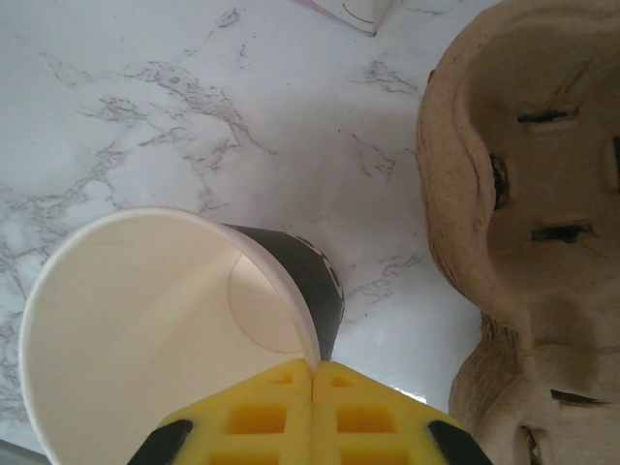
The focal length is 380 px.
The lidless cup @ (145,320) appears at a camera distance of 14.2 centimetres.
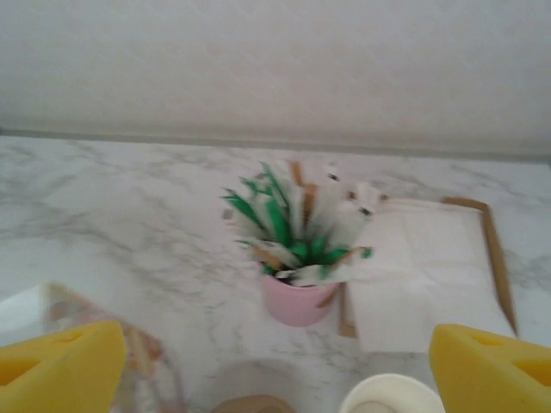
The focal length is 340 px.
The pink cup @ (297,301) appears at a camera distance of 37.9 centimetres.
